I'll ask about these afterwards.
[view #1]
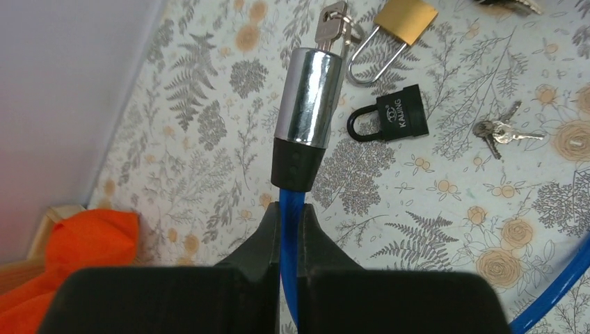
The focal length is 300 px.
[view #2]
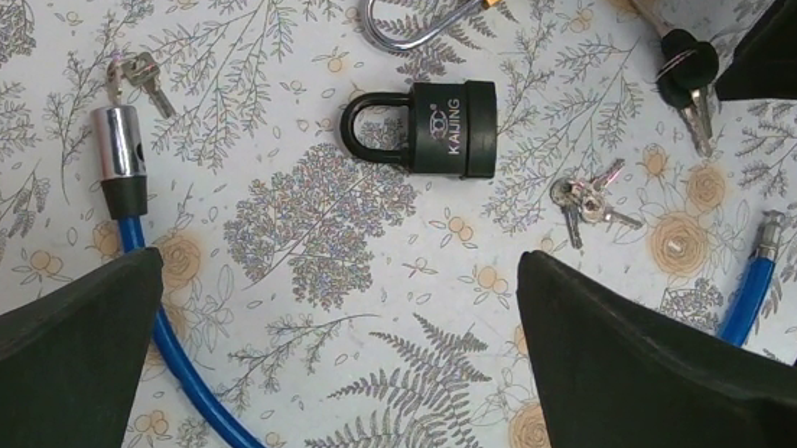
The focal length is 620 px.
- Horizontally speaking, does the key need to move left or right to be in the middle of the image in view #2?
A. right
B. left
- A.
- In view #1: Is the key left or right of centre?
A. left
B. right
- B.
